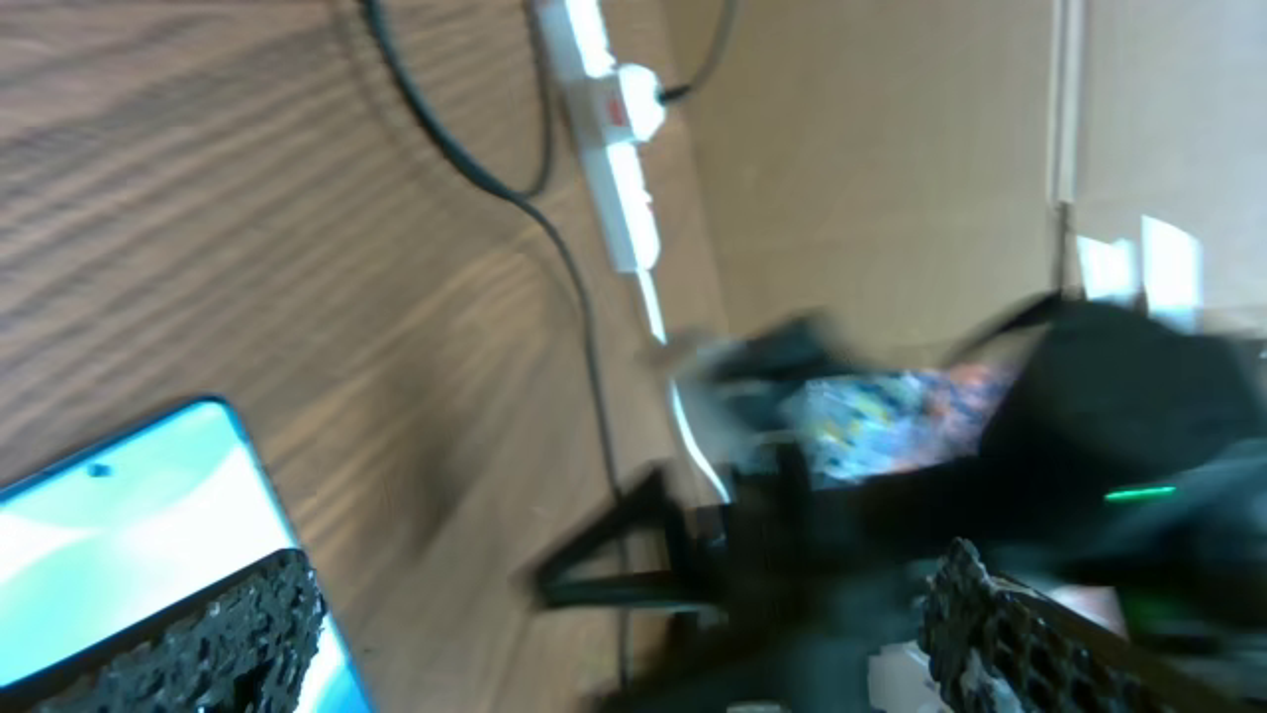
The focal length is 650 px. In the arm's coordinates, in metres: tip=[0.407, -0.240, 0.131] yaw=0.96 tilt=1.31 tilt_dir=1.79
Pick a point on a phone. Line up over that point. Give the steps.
Phone: pixel (139, 521)
Going straight down, the gripper lands at: (55, 577)
Offset right in the image ≈ 0.015 m
Offset up in the image ≈ 0.014 m
Image right, in the arm's axes = (cos(yaw), sin(yaw)) = (cos(0.96), sin(0.96)) = (0.574, 0.819)
Image up, in the arm's axes = (-sin(yaw), cos(yaw)) = (-0.819, 0.574)
Move = offset right × image right + offset up × image up = 0.015 × (0.574, 0.819) + 0.014 × (-0.819, 0.574) = (-0.003, 0.020) m
Target = tip + move = (0.407, -0.240) + (-0.003, 0.020) = (0.404, -0.220) m
Distance to move = √((-0.003)² + 0.020²) = 0.02022 m
Lined up before the move (within 0.02 m)? 0.02022 ≥ 0.02, so no
